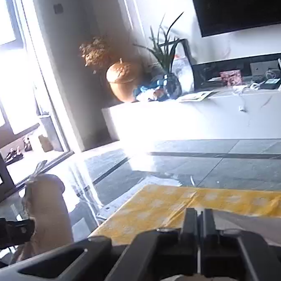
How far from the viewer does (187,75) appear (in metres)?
2.247

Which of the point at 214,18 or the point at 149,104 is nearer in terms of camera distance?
the point at 214,18

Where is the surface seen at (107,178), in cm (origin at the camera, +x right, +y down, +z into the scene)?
(-23.2, 25.6, 210.0)

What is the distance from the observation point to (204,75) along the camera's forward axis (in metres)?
2.235

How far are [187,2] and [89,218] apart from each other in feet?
5.139

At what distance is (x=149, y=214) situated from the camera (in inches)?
28.59

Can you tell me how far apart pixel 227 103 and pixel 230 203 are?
1.349 meters

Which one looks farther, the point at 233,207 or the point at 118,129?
the point at 118,129

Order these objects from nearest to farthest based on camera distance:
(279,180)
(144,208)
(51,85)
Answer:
(144,208) → (279,180) → (51,85)

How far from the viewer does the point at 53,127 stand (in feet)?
9.812

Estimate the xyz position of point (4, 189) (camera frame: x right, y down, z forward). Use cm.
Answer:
(-116.4, 39.6, 243.1)

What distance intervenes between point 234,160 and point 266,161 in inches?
7.91

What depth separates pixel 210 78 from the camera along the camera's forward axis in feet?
7.276

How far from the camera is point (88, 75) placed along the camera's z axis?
2.799 metres

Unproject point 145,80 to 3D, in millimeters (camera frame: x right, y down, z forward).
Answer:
(30, -493, 2518)

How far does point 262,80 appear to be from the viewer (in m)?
1.897

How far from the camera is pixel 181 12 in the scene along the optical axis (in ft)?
6.876

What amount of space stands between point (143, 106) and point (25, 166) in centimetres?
143.6

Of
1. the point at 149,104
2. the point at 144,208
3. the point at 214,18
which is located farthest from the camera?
the point at 149,104

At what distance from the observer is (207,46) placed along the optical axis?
2.105 meters

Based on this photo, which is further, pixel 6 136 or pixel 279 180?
pixel 6 136

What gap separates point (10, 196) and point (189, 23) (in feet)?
6.432

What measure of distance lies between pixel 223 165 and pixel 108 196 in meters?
0.704
